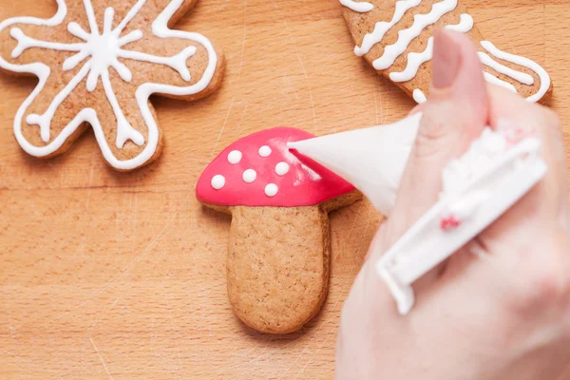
the mushroom-shaped cookie at (275, 226) measured width (millimetres): 54
camera-to-mushroom-shaped cookie at (275, 226) distance (millimetres): 384
the red icing cap distance to camera (millimetres): 386
the mushroom-shaped cookie at (275, 226) tip-to-tip length (millimetres): 82
